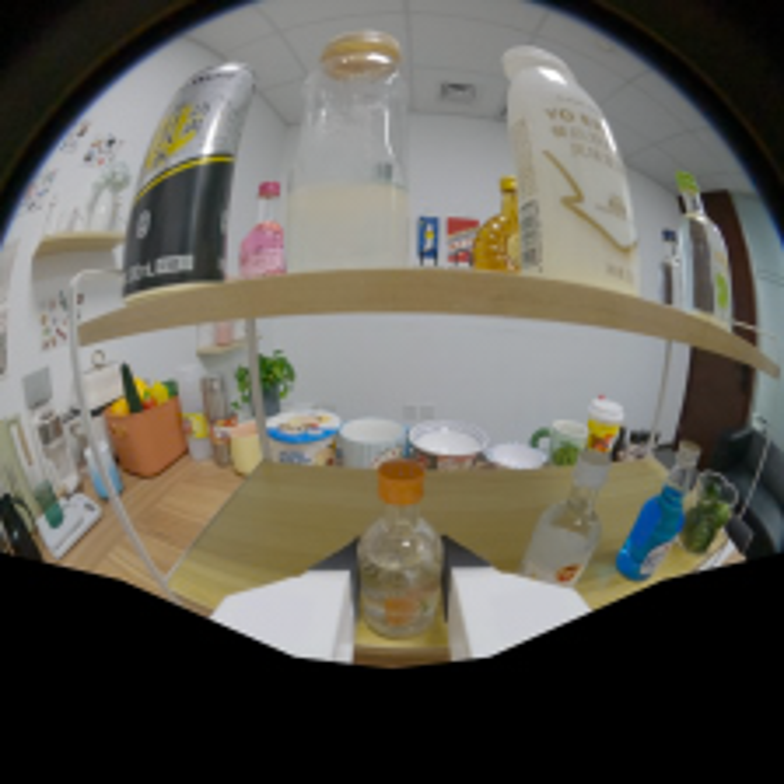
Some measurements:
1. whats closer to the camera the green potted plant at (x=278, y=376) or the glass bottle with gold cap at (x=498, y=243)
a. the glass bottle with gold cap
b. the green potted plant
a. the glass bottle with gold cap
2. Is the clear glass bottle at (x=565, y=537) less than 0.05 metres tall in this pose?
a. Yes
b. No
b. No
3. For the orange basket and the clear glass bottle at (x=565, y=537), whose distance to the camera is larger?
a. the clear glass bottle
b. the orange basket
b. the orange basket
